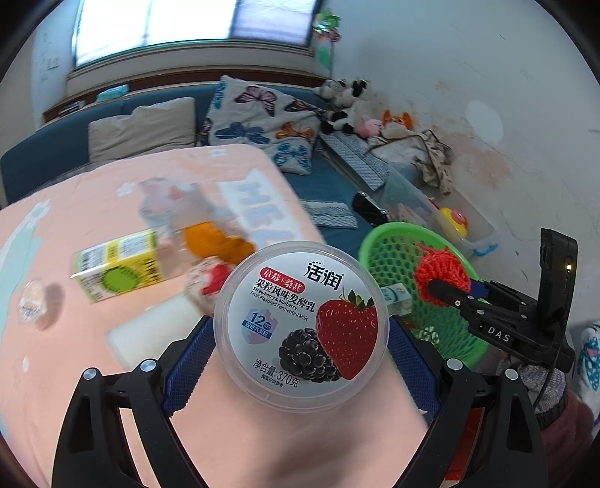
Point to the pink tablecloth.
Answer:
(93, 210)

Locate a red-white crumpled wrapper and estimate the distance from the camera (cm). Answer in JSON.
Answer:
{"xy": [210, 281], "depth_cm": 20.7}

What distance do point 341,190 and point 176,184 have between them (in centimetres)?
92.2

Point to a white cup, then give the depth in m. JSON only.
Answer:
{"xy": [157, 330], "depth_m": 0.150}

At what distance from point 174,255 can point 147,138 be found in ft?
3.174

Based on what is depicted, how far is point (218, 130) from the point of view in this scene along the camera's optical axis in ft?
3.016

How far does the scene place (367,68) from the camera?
993mm

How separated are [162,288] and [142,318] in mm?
86

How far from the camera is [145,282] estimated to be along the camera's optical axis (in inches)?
8.58

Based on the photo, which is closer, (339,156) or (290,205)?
(290,205)

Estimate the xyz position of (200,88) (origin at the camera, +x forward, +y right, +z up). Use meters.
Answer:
(0.859, -0.498, 0.836)

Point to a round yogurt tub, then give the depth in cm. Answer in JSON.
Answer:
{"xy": [303, 300], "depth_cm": 11.0}

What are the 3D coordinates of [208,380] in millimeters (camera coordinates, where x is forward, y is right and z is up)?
(182, -85, -117)

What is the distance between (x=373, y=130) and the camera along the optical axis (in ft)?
3.222

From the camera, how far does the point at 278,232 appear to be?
330 mm

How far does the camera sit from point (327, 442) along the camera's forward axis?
0.532 ft

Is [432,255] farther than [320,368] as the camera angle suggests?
Yes

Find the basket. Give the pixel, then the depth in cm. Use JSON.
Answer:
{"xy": [393, 244], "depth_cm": 40.1}

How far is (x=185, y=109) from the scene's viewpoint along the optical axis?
2.759 feet

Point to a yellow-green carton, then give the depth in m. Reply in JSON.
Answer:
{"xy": [120, 266], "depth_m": 0.184}

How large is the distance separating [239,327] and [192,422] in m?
0.142

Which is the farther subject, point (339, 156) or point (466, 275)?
point (339, 156)

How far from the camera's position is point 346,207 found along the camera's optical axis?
925 millimetres
